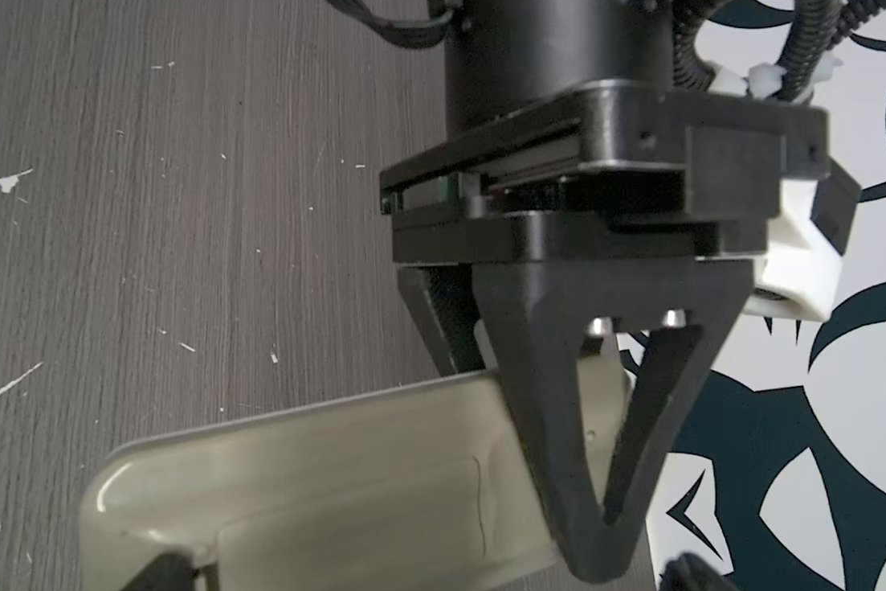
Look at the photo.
the remote control seen at (330, 494) camera range (millimeters):
110
the remote control seen at (330, 494) L-R distance from jaws (millimeters):
19 left
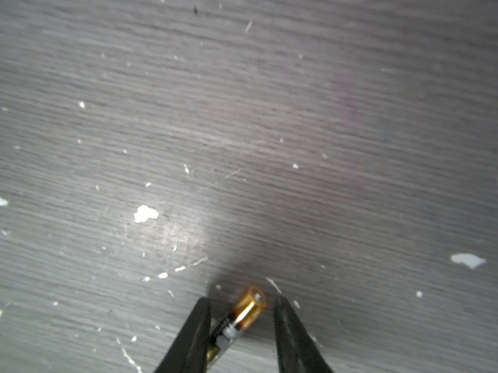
the battery seen at (239, 322) camera range (millimeters):
90
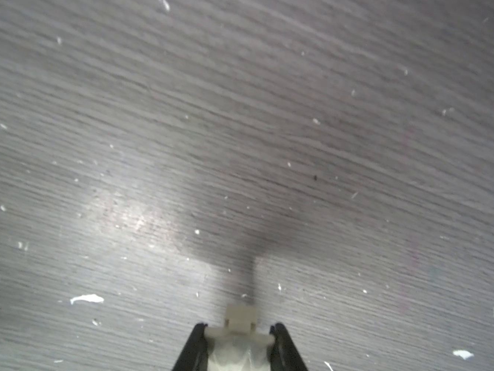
the small beige cover seen at (236, 362) camera range (millimeters):
90
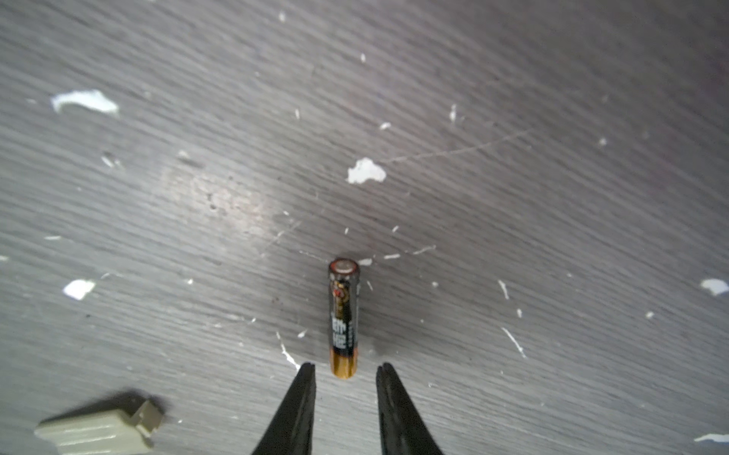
the dark battery camera range (millimeters):
86
